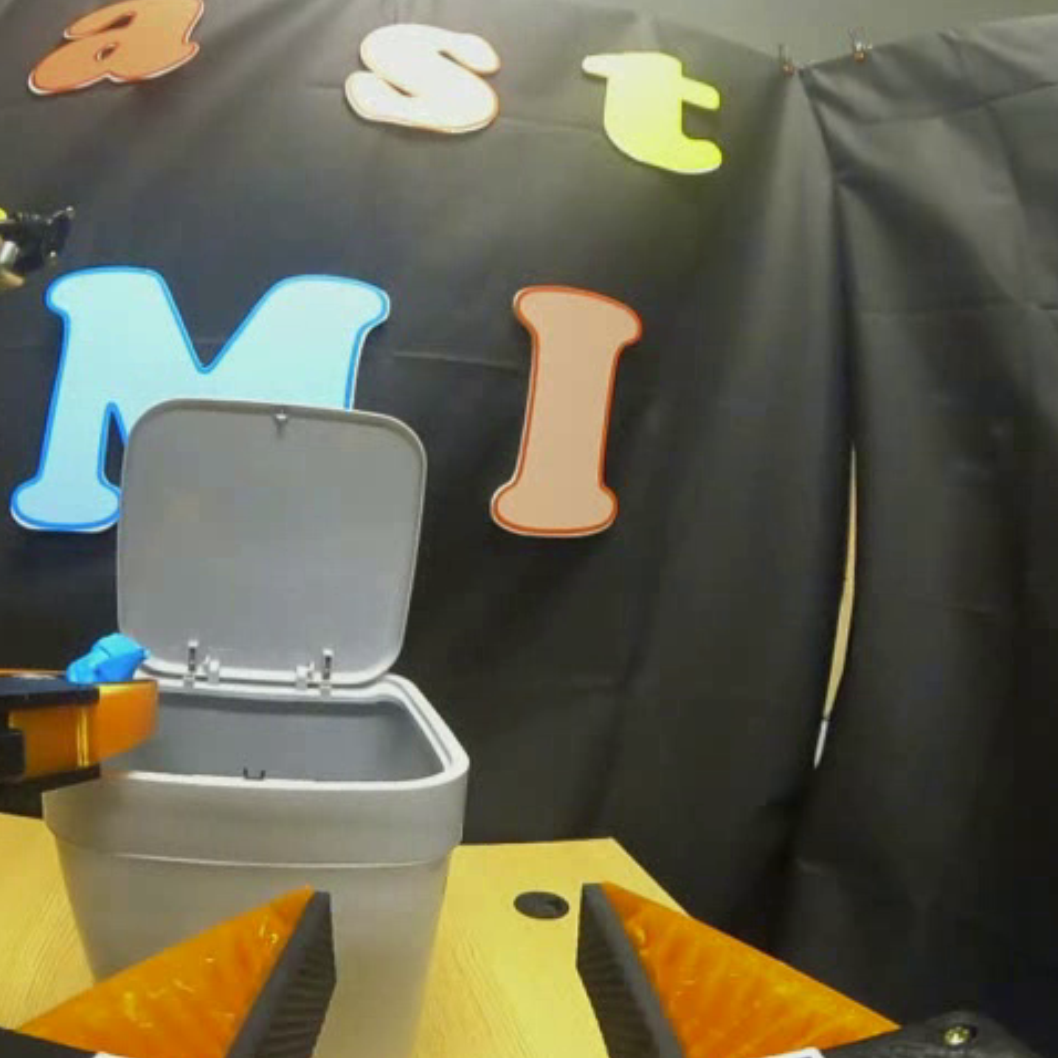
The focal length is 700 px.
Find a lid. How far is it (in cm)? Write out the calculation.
Pixel: (275, 490)
Endpoints: (117, 532), (415, 553)
Apparent size = sqrt((415 - 117)^2 + (553 - 532)^2) = 299 px
Actual size: about 19.5 cm
Distance = focal length * actual size / apparent size = 700 * 19.5 / 299 = 45.7 cm
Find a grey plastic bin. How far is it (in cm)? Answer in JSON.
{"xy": [264, 649], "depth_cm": 45.5}
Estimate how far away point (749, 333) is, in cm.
73.4
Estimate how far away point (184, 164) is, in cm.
56.9
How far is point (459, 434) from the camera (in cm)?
68.4
